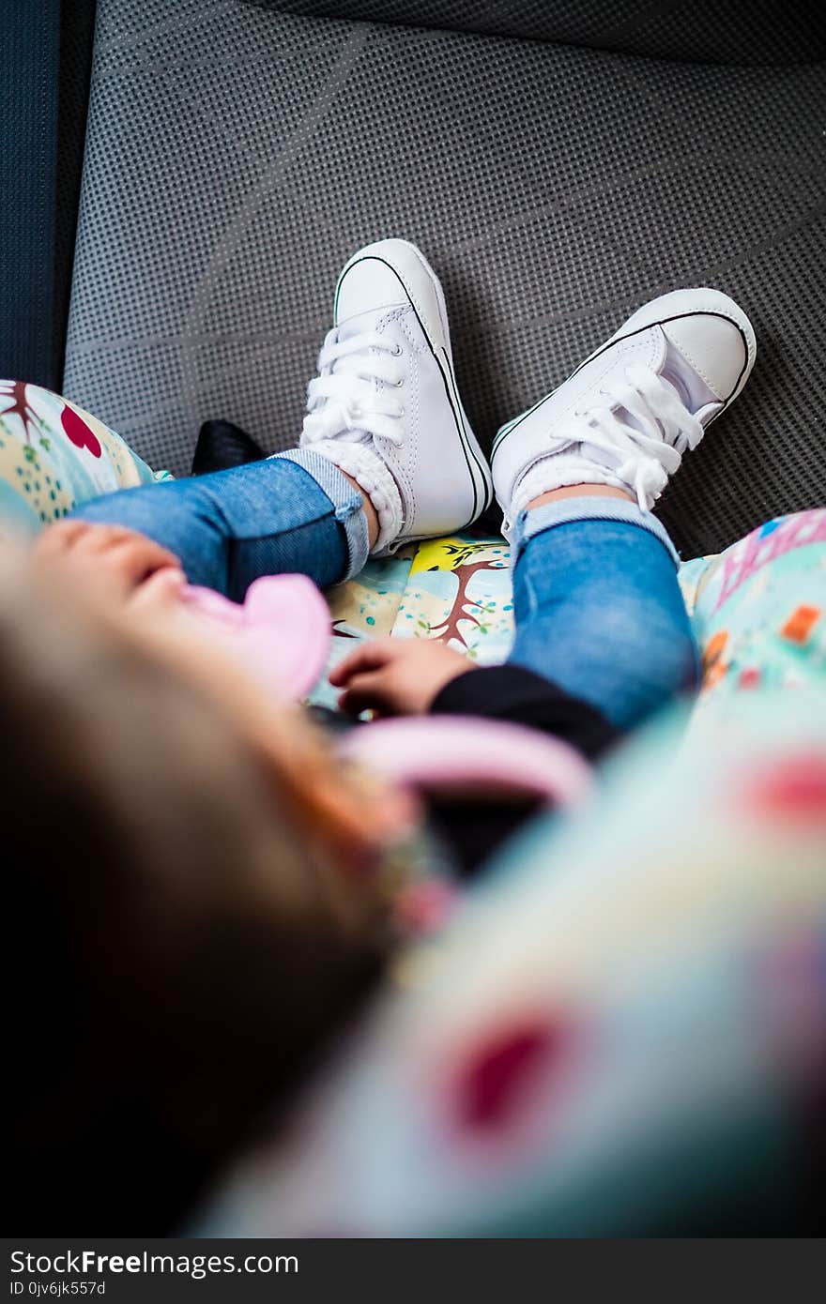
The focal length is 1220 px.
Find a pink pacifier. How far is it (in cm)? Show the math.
Pixel: (270, 630)
Edges: (186, 585), (325, 661)
Size in pixels = sqrt((325 - 186)^2 + (661 - 585)^2) = 158 px
True size ≈ 4.5 cm
Distance from the camera = focal length * true size / size in pixels = 1220 * 4.5 / 158 = 34.7 cm
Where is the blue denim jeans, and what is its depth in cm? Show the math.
Pixel: (558, 568)
Edges: (84, 507), (689, 631)
Size in pixels = sqrt((689 - 84)^2 + (631 - 507)^2) = 618 px
True size ≈ 22.4 cm
Distance from the camera = focal length * true size / size in pixels = 1220 * 22.4 / 618 = 44.2 cm
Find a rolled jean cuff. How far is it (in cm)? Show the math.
Pixel: (586, 512)
Edges: (515, 519), (662, 523)
Size in pixels = sqrt((662 - 515)^2 + (523 - 519)^2) = 147 px
True size ≈ 5.7 cm
Distance from the camera = focal length * true size / size in pixels = 1220 * 5.7 / 147 = 47.3 cm
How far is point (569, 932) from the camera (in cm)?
26.8
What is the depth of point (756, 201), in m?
0.580
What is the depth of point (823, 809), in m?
0.281
